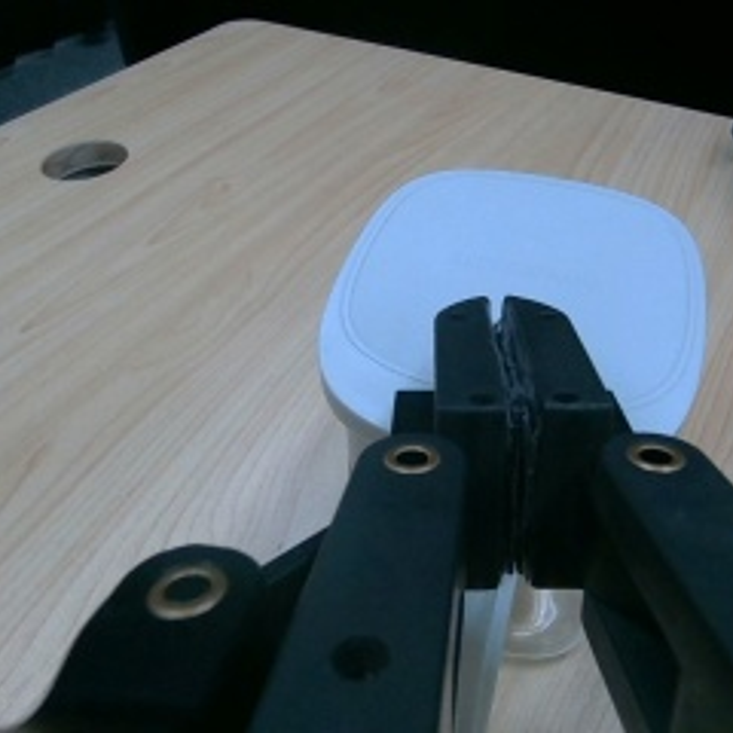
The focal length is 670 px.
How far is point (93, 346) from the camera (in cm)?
29.0
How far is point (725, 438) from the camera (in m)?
0.26
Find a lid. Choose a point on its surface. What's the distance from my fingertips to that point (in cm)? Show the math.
Where the fingertips would meet: at (508, 378), depth ≈ 11.2 cm
Lid: at (563, 242), depth ≈ 15.9 cm
Forward = object depth - fingertip depth = 15.9 - 11.2 = 4.7 cm
Right of the fingertips ≈ 1.8 cm
Down from the fingertips ≈ -3.2 cm
Straight-line distance = sqrt(forward^2 + right^2 + down^2) = sqrt(4.7^2 + 1.8^2 + (-3.2)^2) = 6.0 cm
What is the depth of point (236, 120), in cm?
44.8
